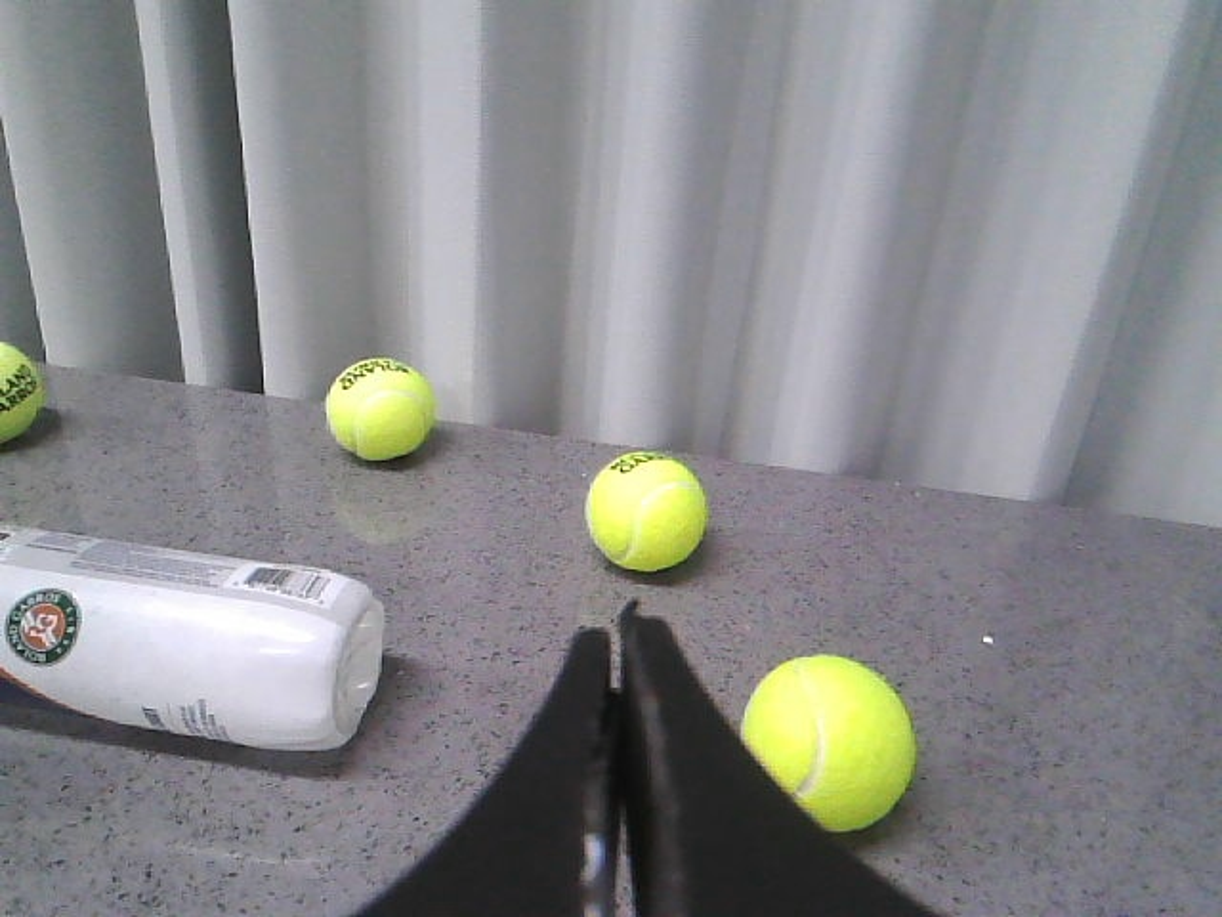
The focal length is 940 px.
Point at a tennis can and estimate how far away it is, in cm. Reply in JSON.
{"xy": [182, 652], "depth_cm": 36.2}
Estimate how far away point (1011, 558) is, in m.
0.58
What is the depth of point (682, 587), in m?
0.52
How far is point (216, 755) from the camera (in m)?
0.39
